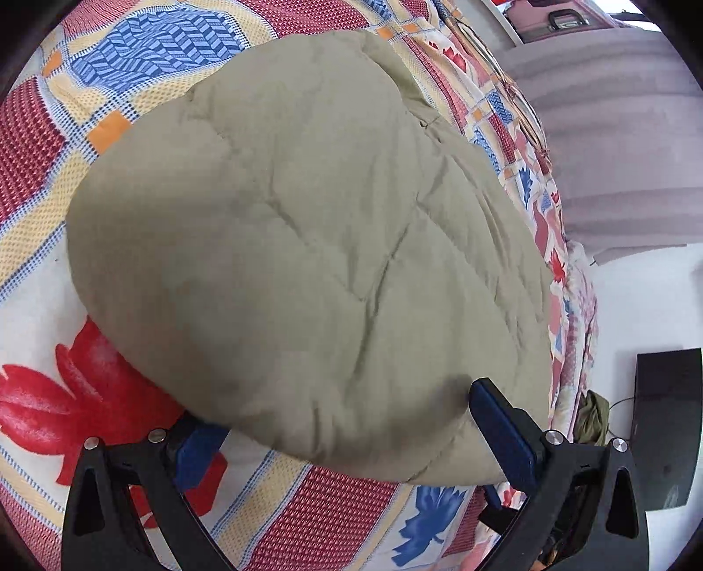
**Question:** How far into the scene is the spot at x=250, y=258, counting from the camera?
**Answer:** 7.6 cm

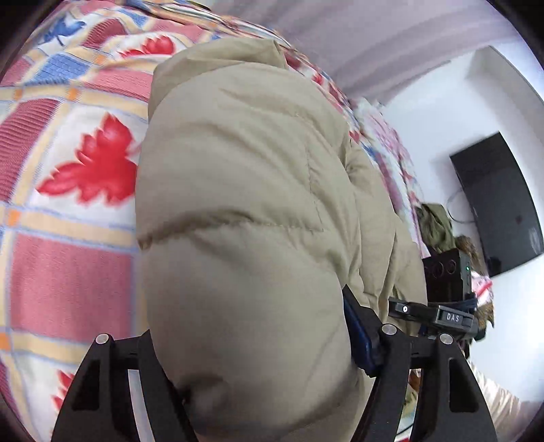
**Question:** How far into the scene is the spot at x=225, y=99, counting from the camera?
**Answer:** 7.4 cm

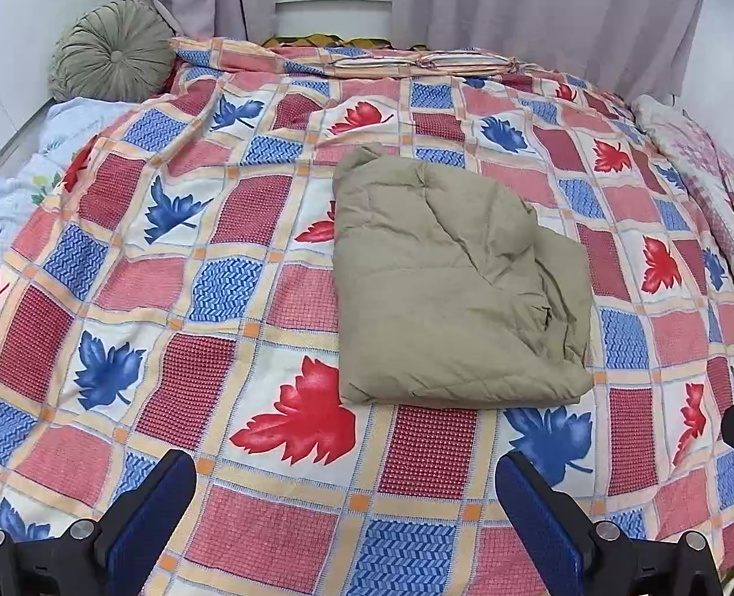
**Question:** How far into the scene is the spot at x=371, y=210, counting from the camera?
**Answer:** 40.4 cm

